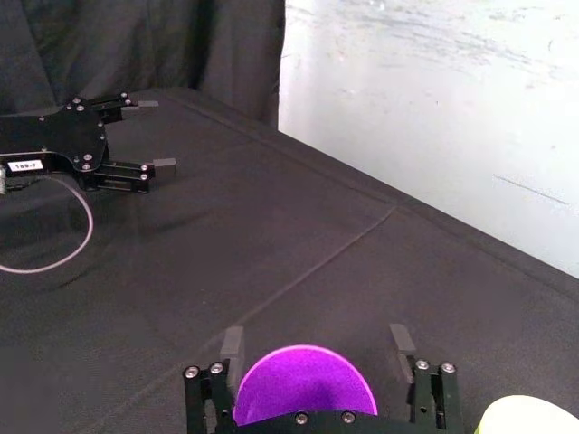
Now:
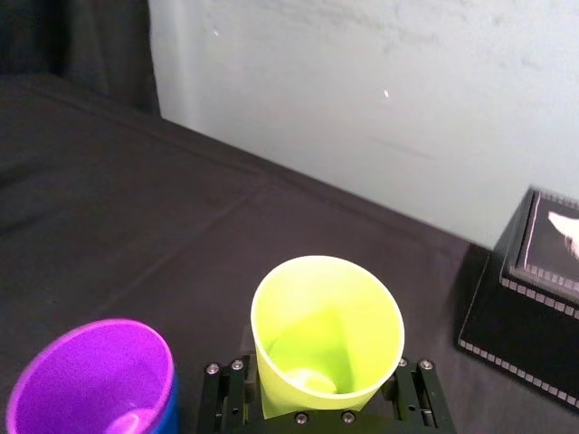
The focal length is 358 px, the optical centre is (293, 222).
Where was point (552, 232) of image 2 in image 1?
out of view
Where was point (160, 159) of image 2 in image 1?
[292, 177]
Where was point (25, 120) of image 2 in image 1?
[174, 129]
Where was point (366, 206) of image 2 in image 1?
[505, 250]
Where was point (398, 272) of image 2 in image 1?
[550, 330]
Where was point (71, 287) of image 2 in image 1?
[222, 292]
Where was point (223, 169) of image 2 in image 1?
[353, 193]
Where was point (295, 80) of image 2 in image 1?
[417, 108]
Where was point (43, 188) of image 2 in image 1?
[192, 193]
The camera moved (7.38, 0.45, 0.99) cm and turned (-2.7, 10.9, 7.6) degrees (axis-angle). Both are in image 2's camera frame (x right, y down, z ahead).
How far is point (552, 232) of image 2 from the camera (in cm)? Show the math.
Same point in image 1: out of view, so can't triangulate
Estimated depth ≈ 26.0 cm
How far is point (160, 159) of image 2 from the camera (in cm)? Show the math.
Same point in image 1: (292, 177)
Lens distortion: small
Corrected for the turn = (292, 177) rotated by (2.7, -10.9, -7.6) degrees = (216, 164)
Shift in x = 216 - 160 = 56 px
Pixels from centre = 216 - 293 = -77 px
Depth = (focal length × move right - pixels from centre × move ahead) / shift = (358 × 7.38 - (-77) × 0.99) / 56 = (2642.04 - (-76.23)) / 56 = 2718.27 / 56 = 48.5 cm
